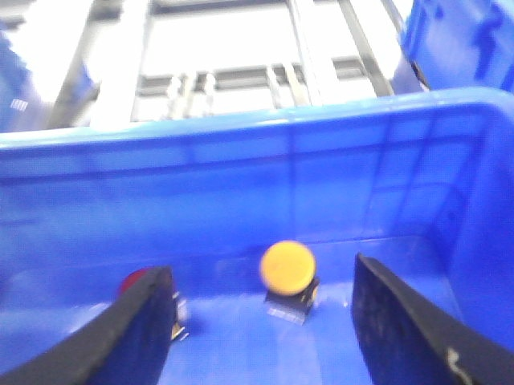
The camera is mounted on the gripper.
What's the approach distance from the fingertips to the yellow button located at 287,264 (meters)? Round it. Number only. 0.14
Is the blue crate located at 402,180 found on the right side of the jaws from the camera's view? Yes.
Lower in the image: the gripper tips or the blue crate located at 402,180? The gripper tips.
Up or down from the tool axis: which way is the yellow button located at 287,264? down
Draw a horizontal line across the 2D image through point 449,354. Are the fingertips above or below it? Above.
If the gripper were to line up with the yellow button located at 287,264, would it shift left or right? right
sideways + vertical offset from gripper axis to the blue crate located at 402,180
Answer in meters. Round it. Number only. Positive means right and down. 0.11, 0.03
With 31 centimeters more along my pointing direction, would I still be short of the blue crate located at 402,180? No.
